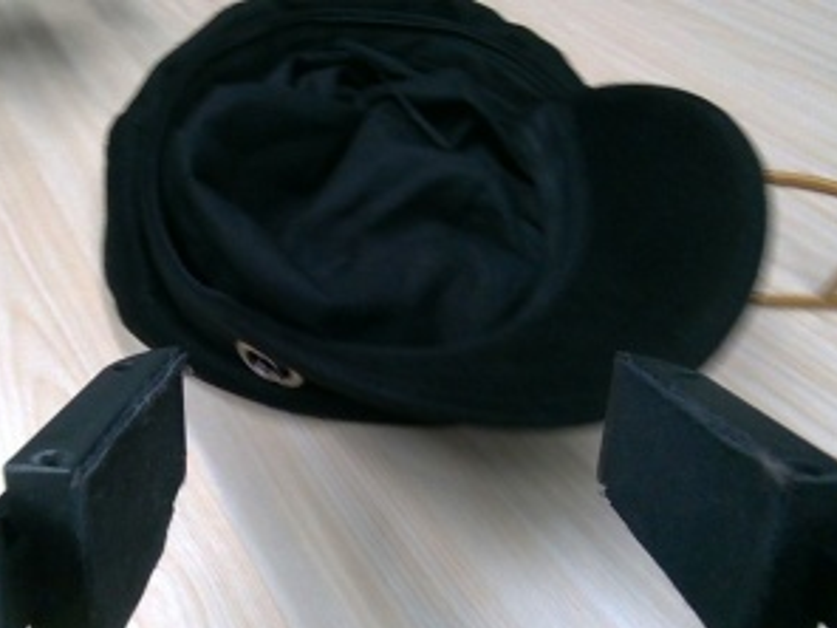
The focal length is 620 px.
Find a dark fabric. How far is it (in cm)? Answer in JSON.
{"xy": [419, 216], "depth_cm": 24.6}
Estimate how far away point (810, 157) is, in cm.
30.7
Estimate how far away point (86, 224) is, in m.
0.296
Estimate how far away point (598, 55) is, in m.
0.367
